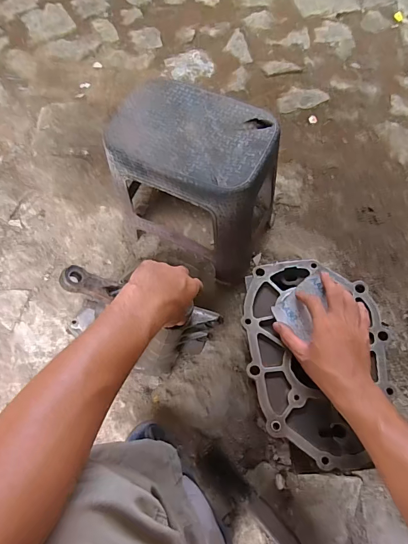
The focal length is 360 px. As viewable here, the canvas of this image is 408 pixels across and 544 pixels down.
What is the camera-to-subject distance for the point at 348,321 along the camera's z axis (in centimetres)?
46.2

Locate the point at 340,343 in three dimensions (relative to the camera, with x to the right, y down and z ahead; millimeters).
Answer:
(164, 87, 437)

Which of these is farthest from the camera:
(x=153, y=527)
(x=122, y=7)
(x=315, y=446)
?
(x=122, y=7)

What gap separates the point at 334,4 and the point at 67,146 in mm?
947

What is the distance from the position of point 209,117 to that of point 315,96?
1.759 ft

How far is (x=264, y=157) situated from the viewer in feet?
1.926

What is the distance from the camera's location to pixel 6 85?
3.486 ft

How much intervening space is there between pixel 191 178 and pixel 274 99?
0.600 meters

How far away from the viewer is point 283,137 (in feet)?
3.197

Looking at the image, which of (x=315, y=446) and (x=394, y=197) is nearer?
(x=315, y=446)

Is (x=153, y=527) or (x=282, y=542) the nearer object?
(x=153, y=527)

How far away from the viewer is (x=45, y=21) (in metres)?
1.167

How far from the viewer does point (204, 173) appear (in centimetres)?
57.9

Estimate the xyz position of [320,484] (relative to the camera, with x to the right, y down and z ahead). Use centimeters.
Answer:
(19.9, 36.3, 62.0)

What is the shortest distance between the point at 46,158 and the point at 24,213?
0.171 meters

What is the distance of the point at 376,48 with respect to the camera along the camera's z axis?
1067 millimetres

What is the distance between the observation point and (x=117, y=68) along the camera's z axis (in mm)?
1086

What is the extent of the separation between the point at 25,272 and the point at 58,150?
0.343 metres

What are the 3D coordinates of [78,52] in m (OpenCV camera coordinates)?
(-0.387, -0.673, 1.106)

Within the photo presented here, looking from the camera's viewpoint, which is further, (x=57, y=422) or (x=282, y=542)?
(x=282, y=542)

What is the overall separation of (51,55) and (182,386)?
41.89 inches

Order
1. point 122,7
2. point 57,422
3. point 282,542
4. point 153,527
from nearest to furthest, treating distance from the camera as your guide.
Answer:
point 57,422 < point 153,527 < point 282,542 < point 122,7

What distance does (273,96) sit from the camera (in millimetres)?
1026
